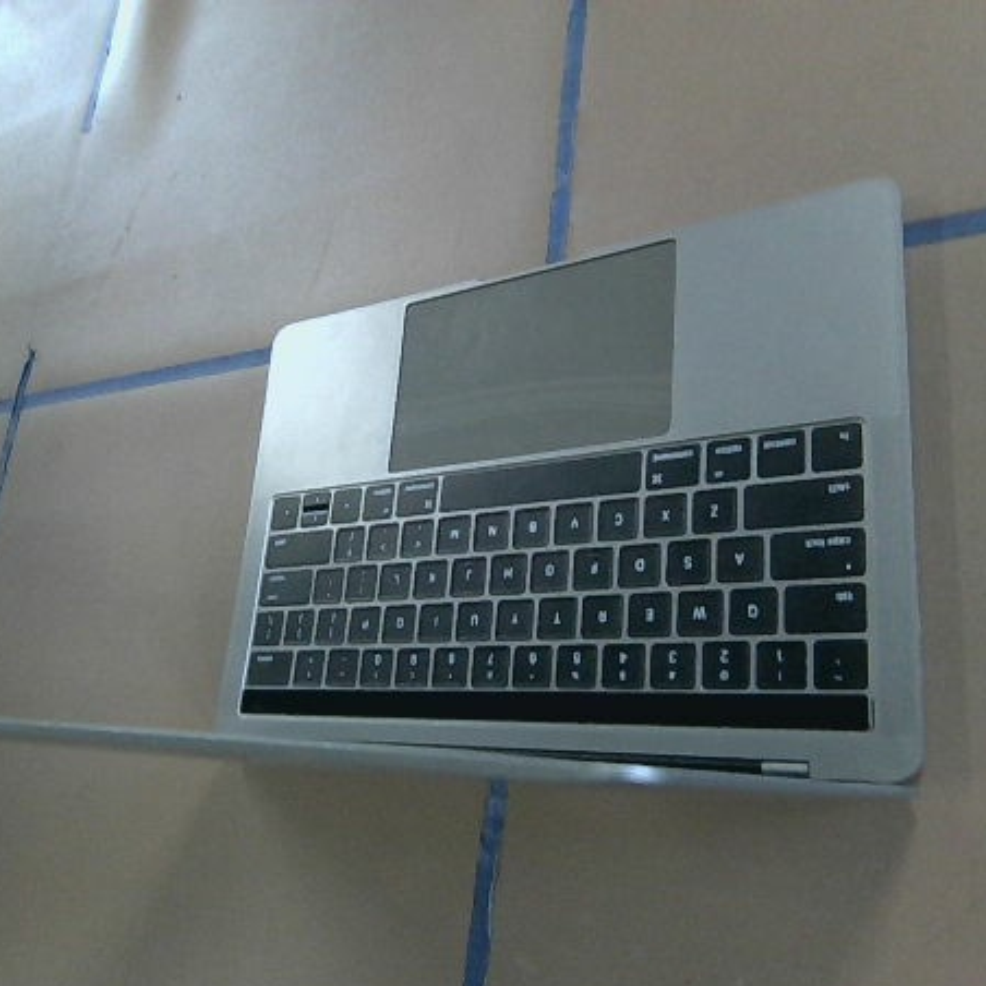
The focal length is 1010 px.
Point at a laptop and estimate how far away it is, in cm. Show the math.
Pixel: (583, 511)
Edges: (570, 262), (570, 766)
Apparent span = 766 − 262 = 504 px
True span ≈ 21.0 cm
Distance = focal length × true span ÷ apparent span = 1010 × 21.0 ÷ 504 = 42.1 cm
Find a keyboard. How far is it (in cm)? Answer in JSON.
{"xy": [664, 583], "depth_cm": 36.6}
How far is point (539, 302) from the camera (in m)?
0.436
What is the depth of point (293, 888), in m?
0.423
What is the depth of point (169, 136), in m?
0.650
